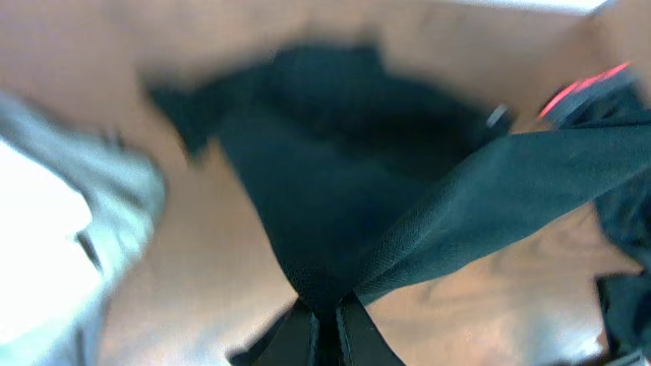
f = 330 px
Work out how far the spot at (x=201, y=58) is from the spot at (x=409, y=17). (in mm) Reply in plain English.
I get 397 millimeters.
Work out how far the spot at (x=510, y=100) is from the spot at (x=260, y=140). (in mm) Reply in plain English.
I get 507 millimeters.
Work out how far the spot at (x=614, y=270) is from the spot at (x=90, y=344). (in mm) Reply in plain English.
I get 815 millimeters.
